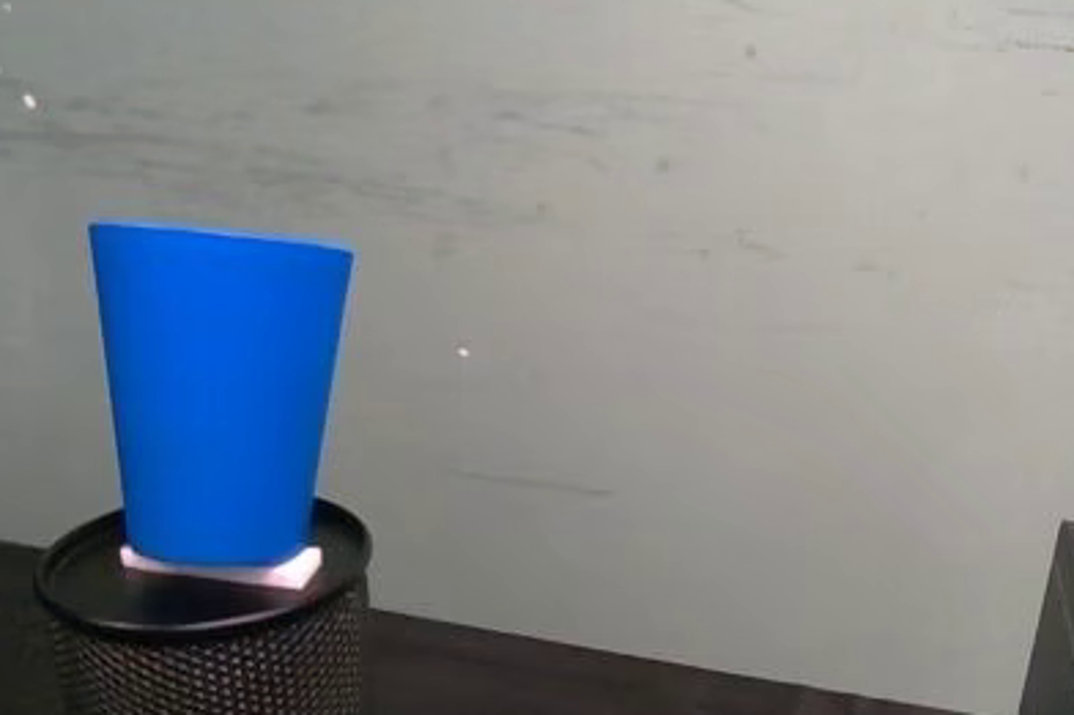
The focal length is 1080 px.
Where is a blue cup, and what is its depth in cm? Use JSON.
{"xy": [220, 324], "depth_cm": 24.9}
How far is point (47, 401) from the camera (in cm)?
82.4
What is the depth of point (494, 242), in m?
0.71
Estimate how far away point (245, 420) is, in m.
0.26
